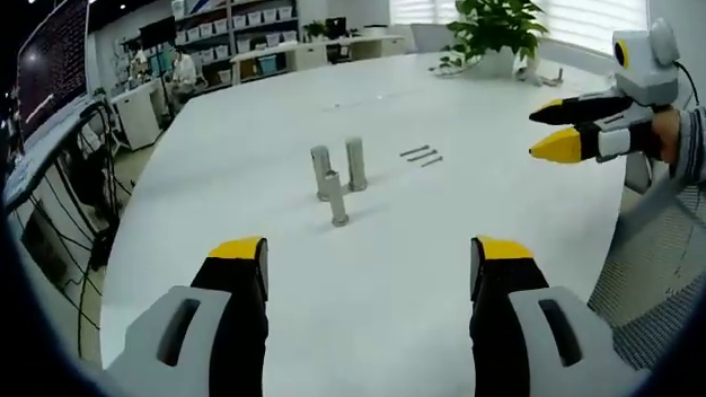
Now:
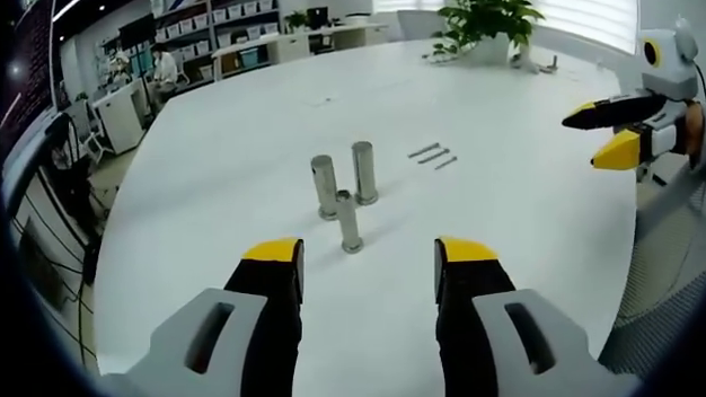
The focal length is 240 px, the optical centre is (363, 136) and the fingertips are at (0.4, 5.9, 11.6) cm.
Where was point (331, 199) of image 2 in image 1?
[325, 182]
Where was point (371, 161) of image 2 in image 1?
[361, 154]
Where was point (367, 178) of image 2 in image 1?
[357, 169]
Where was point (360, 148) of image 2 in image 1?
[352, 142]
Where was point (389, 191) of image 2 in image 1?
[378, 181]
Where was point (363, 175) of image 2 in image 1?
[355, 166]
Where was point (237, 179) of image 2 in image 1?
[248, 169]
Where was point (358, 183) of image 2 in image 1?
[350, 173]
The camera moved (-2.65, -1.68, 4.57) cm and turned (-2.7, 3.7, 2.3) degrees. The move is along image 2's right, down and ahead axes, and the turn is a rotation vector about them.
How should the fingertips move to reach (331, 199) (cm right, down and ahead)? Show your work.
Match in image 1: (325, 182)
Lens distortion: small
Without the rotation = (325, 182) rotated by (2.7, -3.7, -2.3) degrees = (311, 173)
Disparity in y = 173 - 199 = -26 px
Pixels from centre = 173 - 136 = 37 px
Depth = (focal length * move down - pixels from centre * move ahead) / disparity = (240 * (-1.68) - 37 * 4.57) / (-26) = (-403.2 - 169.09) / (-26) = -572.29 / (-26) = 22.0 cm
Right of the camera: about -3.1 cm
Down from the camera: about 5.9 cm
From the fingertips = (right, down, depth) - fingertips = (-3.1, 5.9, 22.0) - (0.4, 5.9, 11.6) = (-3.5, 0.0, 10.4) cm
Between the fingers? no
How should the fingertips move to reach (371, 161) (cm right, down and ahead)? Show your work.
Match in image 1: (361, 154)
Lens distortion: small
Without the rotation = (361, 154) rotated by (2.7, -3.7, -2.3) degrees = (346, 143)
Disparity in x = 346 - 371 = -25 px
Pixels from centre = 346 - 363 = -17 px
Depth = (focal length * move right - pixels from centre * move ahead) / disparity = (240 * (-2.65) - (-17) * 4.57) / (-25) = (-636 - (-77.69)) / (-25) = -558.31 / (-25) = 22.3 cm
Right of the camera = (x - centre x) * depth / focal length = (371 - 363) * 22.3 / 240 = 0.7 cm
Down from the camera = (y - centre y) * depth / focal length = (161 - 136) * 22.3 / 240 = 2.3 cm
From the fingertips = (right, down, depth) - fingertips = (0.7, 2.3, 22.3) - (0.4, 5.9, 11.6) = (0.3, -3.6, 10.7) cm
Between the fingers? no
